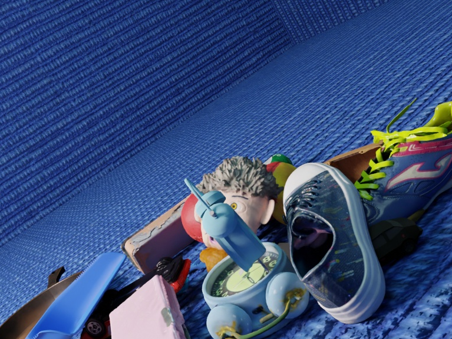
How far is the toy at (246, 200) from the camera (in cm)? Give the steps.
Endpoints: (180, 213), (295, 168)
True span ≈ 19.6 cm
Span in the image = √((295 − 180)² + (213 − 168)²) = 123 px
Focal length ≈ 540 px
Distance from the camera = focal length × true span ÷ span in the image = 540 × 19.6 ÷ 123 = 86.0 cm
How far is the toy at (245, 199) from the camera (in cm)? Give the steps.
Endpoints: (190, 236), (271, 171)
True span ≈ 14.4 cm
Span in the image = √((271 − 190)² + (236 − 171)²) = 104 px
Distance from the camera = focal length × true span ÷ span in the image = 540 × 14.4 ÷ 104 = 74.8 cm
